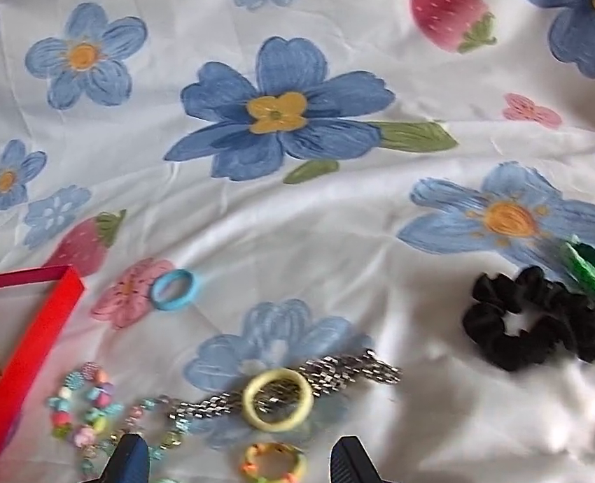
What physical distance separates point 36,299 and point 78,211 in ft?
0.593

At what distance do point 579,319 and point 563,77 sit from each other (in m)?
0.449

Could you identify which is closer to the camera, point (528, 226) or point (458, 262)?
point (458, 262)

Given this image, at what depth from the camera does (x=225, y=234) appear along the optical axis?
357mm

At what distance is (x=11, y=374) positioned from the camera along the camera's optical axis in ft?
0.777

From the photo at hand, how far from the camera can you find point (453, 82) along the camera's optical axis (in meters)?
0.503

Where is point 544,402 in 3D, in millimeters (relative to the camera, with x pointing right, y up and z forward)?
(126, -72, 179)

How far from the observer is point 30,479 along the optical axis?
0.619ft

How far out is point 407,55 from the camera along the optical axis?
1.761ft

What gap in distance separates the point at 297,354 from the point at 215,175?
270 mm

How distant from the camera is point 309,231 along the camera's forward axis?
0.332 m

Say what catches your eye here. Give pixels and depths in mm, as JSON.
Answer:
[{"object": "black scrunchie", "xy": [532, 318], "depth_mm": 215}]

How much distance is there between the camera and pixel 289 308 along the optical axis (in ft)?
0.902

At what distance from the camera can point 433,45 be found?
527 mm

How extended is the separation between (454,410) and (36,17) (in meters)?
0.695

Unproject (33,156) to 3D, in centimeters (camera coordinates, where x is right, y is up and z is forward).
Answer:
(-39.7, 15.2, 57.4)

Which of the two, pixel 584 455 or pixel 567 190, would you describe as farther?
pixel 567 190
